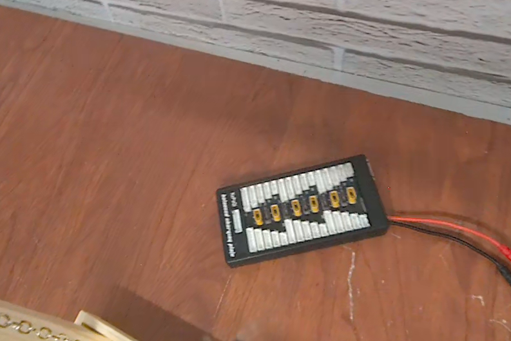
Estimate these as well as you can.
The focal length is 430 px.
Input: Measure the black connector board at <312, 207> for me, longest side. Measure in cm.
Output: It's about 14.1 cm long.
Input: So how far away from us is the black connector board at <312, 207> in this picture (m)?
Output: The camera is 0.385 m from the black connector board at <312, 207>.
